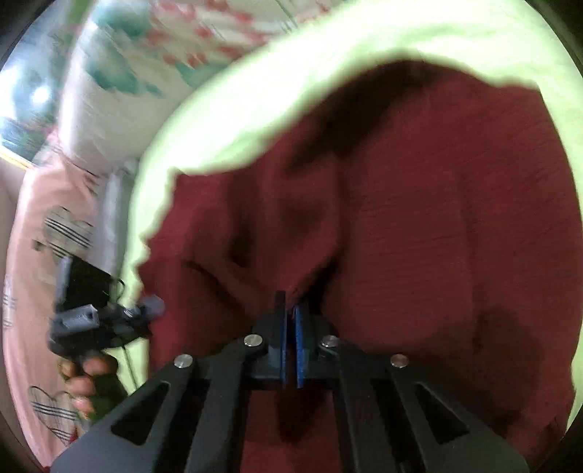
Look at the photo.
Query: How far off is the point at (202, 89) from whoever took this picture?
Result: The point at (202, 89) appears at a camera distance of 0.376 meters.
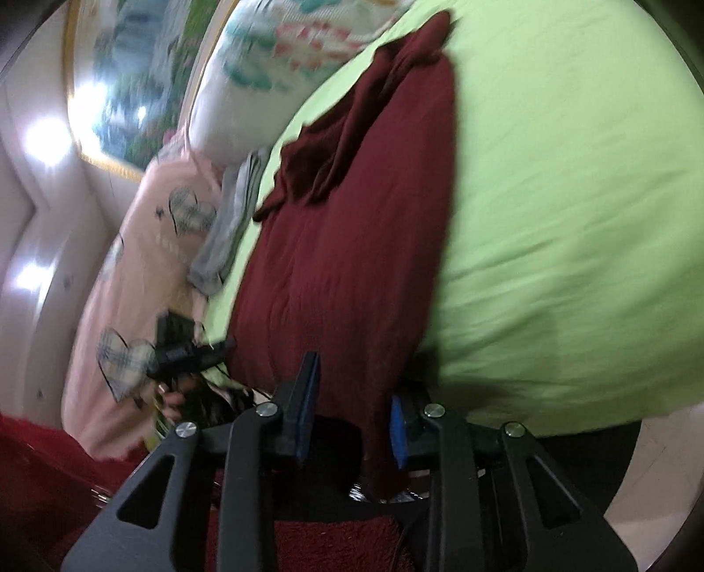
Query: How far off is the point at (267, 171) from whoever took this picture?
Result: The point at (267, 171) appears at a camera distance of 0.774 meters.
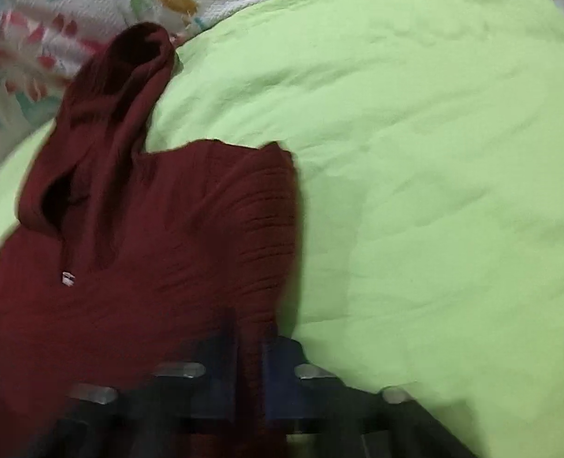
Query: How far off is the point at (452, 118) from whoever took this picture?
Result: The point at (452, 118) appears at a camera distance of 0.156 meters.
